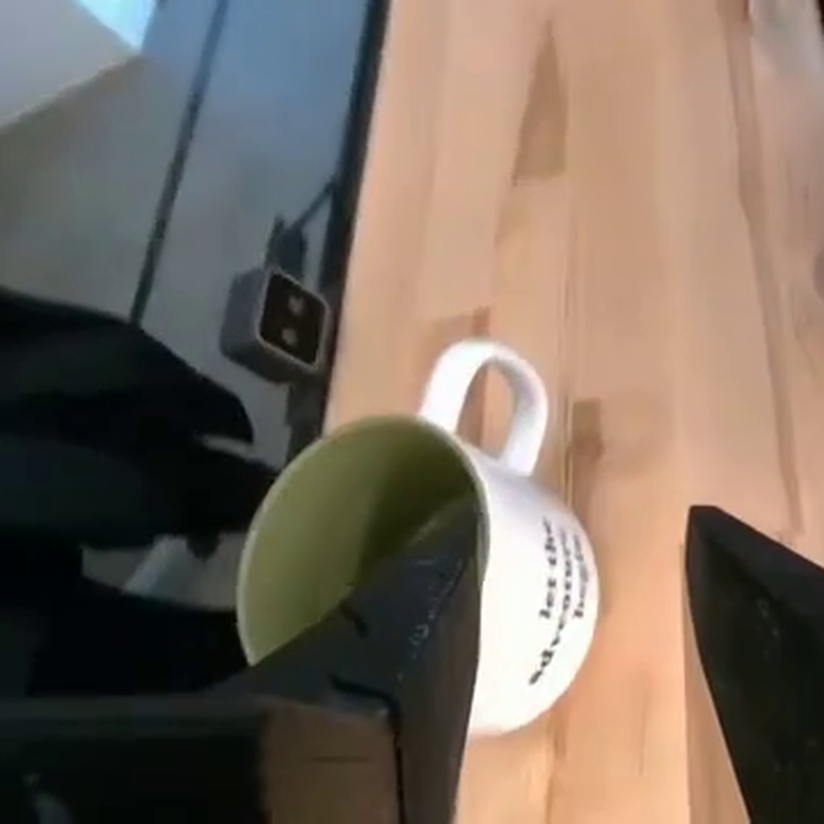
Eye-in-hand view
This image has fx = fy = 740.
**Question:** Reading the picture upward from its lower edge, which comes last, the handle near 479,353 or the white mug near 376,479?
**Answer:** the handle

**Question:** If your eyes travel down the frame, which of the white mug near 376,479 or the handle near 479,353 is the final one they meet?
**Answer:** the white mug

